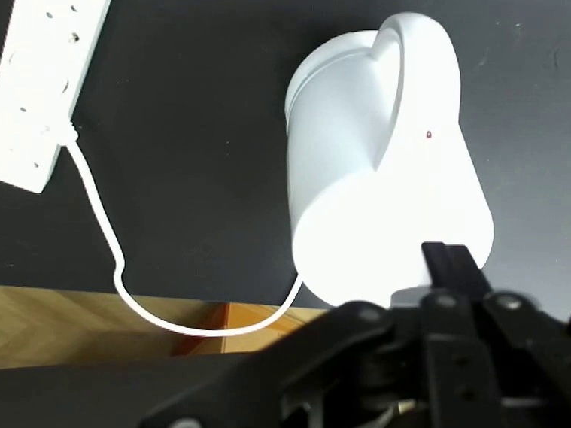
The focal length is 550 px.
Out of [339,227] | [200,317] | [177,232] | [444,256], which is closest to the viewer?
[444,256]

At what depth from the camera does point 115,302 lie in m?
1.800

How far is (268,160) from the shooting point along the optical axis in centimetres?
50.3

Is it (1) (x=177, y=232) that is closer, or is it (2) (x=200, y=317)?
(1) (x=177, y=232)

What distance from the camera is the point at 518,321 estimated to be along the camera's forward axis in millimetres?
114

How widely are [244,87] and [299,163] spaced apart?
0.119 metres

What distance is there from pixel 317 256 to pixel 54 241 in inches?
13.43

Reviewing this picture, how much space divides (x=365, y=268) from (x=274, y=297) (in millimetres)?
311

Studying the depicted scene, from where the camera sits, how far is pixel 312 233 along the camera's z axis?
323 millimetres

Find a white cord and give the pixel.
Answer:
(119,276)

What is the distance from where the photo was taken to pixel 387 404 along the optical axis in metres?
0.122

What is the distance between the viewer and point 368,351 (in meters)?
0.113

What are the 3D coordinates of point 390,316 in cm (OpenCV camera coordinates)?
(2.3, 2.3, 12.0)

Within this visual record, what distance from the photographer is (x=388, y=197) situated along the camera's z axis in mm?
299

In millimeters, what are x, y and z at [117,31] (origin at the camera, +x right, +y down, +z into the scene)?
(-124, -136, 431)

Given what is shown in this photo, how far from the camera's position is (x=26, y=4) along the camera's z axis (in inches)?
15.30

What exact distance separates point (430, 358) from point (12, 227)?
1.774 ft

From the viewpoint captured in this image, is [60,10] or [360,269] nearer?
[360,269]
